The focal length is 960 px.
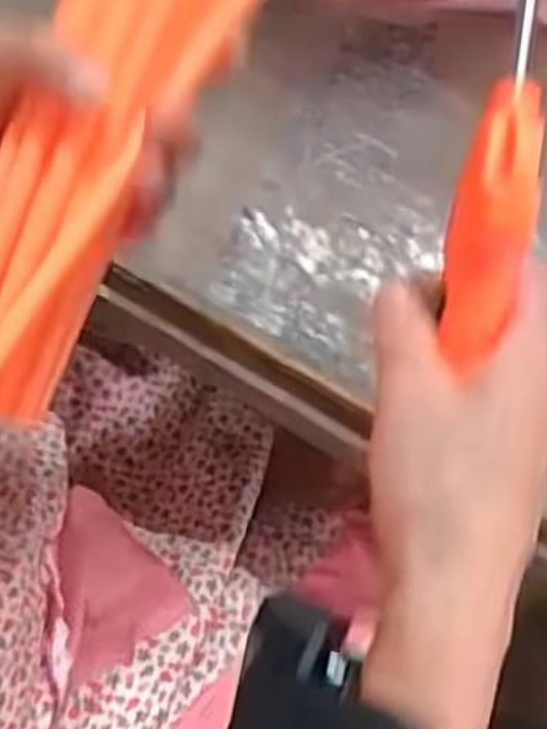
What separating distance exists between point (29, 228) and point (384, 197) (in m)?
0.214

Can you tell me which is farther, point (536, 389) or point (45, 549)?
point (45, 549)

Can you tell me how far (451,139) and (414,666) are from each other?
326mm

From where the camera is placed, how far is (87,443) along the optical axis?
58.8 centimetres

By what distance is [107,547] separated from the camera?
0.543 meters

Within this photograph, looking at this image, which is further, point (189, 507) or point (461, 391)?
point (189, 507)

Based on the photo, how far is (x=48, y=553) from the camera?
1.528 feet

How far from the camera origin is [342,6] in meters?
0.535

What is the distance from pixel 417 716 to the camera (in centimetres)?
26.2

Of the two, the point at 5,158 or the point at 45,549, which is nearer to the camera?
the point at 5,158

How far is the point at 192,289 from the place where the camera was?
47.1cm

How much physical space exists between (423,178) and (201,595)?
252 mm

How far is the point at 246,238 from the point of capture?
1.605ft

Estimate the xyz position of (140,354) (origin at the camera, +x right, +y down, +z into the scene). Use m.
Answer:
(-0.085, -0.006, 0.614)

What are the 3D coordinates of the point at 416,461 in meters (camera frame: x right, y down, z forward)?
(0.042, 0.029, 0.285)

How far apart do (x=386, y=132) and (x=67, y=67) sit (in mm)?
224

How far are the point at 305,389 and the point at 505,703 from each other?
76.4 centimetres

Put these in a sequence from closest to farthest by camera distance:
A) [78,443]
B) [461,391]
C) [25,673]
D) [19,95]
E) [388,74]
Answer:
[461,391], [19,95], [25,673], [388,74], [78,443]

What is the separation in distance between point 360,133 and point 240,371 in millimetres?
144

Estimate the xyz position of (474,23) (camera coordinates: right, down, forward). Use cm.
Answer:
(10.2, -17.2, 51.0)

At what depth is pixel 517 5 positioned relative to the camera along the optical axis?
497 millimetres

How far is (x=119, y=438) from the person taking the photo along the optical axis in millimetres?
596

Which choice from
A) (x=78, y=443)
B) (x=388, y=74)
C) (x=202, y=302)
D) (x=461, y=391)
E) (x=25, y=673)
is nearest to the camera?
(x=461, y=391)
